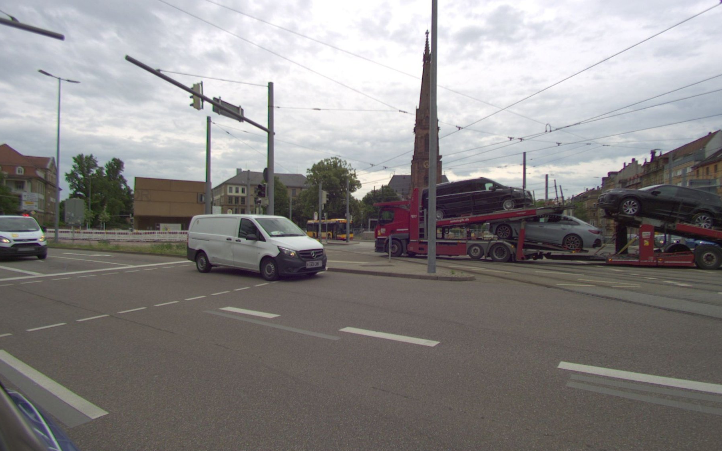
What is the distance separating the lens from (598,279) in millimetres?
11433

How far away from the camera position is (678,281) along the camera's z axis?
444 inches

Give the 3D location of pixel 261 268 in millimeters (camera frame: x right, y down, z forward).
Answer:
(-2799, 1175, 11240)

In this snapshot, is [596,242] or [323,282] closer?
[323,282]

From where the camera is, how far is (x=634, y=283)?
1059 centimetres

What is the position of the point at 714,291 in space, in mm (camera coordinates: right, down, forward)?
(8209, 1486, 9276)

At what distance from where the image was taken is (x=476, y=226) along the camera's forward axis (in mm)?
18990

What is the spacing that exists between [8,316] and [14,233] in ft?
45.5

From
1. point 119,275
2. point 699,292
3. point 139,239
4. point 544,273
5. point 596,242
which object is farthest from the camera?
point 139,239

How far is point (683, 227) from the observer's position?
52.6ft

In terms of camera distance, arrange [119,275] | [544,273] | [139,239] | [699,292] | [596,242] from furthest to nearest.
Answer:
[139,239] → [596,242] → [544,273] → [119,275] → [699,292]

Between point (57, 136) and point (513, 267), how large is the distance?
106ft

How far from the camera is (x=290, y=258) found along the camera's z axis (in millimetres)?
11430

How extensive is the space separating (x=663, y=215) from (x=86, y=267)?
23.3 m

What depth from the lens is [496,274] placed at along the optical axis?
42.0 ft

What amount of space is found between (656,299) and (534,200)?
10182 millimetres

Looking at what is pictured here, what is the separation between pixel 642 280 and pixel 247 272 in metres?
11.4

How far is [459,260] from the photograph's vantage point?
19.5 metres

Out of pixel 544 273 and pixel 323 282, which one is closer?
pixel 323 282

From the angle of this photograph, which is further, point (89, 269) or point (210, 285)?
point (89, 269)

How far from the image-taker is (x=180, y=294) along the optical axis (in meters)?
9.06

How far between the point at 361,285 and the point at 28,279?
974cm

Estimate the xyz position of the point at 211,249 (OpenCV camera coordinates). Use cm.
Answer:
(-469, 75, 1252)
